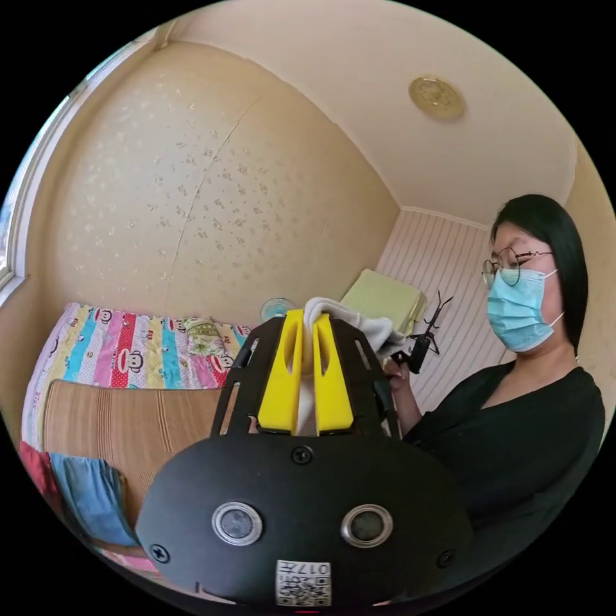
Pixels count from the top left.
What distance is the spot at pixel (x=458, y=336) from the camera at in meters? Number only.
Answer: 2.18
Is the separation between the spot at pixel (x=348, y=209) and the camera under 5.3 m?
Answer: yes
Distance of the spot at pixel (x=158, y=236) from the lens in meters? Number only.
Answer: 1.12
I want the one farther from the camera, the spot at pixel (x=230, y=171) or the spot at pixel (x=466, y=357).
Answer: spot at pixel (x=466, y=357)
Which of the spot at pixel (x=436, y=320) and the spot at pixel (x=225, y=254) is the camera farther from?
Answer: spot at pixel (x=436, y=320)
Report the point-to-point distance between the spot at pixel (x=458, y=336) and the spot at pixel (x=436, y=320). (in meters) Number only.
Answer: 0.44
